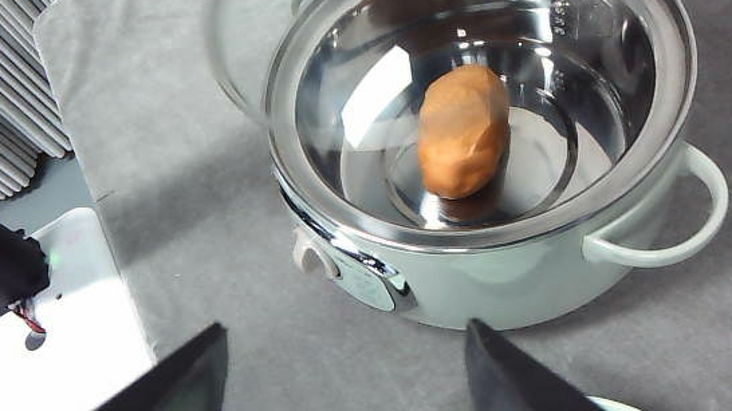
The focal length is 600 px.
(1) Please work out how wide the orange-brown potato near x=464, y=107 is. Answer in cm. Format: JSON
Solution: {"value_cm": 5.6}
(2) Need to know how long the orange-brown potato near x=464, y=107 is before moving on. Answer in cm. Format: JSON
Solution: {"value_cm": 8.3}
